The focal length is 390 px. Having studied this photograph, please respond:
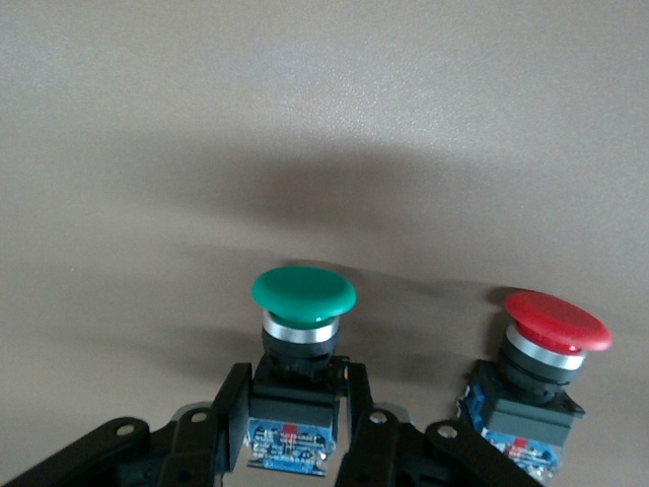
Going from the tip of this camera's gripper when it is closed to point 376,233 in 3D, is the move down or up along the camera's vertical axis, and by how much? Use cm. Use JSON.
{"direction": "up", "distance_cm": 6.5}

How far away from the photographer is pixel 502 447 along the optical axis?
162 mm

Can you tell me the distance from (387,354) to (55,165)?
178 millimetres

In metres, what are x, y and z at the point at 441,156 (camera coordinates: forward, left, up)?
(0.164, -0.048, 0.037)

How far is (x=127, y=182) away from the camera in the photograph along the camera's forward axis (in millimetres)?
177

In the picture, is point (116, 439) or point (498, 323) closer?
point (116, 439)

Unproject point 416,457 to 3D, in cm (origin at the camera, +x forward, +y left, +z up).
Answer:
(10.6, -2.4, -5.8)

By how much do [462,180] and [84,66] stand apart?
16.8cm

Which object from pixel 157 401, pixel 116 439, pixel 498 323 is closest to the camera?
pixel 116 439

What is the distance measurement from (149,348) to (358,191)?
0.131 m

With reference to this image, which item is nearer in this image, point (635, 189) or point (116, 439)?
point (116, 439)

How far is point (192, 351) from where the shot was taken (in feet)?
0.642

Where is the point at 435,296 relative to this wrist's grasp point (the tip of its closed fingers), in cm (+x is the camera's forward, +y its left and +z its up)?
(1.5, -6.0, 3.6)

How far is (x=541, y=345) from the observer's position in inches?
6.00

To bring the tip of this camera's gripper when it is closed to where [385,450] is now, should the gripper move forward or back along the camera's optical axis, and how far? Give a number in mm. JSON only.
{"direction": "back", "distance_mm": 64}

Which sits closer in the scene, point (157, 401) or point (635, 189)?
point (635, 189)

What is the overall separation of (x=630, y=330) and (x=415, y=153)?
0.127 metres

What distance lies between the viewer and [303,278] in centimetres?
15.5

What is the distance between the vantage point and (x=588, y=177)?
161 mm

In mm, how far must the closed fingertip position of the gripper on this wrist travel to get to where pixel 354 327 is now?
38

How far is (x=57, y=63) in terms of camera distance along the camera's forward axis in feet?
0.547

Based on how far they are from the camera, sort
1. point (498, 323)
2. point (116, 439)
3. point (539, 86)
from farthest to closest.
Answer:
point (498, 323) > point (539, 86) > point (116, 439)

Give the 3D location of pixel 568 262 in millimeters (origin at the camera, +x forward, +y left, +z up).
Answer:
(170, -105, -8)

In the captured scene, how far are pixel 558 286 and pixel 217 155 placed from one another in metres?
0.161

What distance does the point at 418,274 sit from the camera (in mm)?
177

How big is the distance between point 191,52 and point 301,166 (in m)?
0.065

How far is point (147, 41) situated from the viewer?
16.2 centimetres
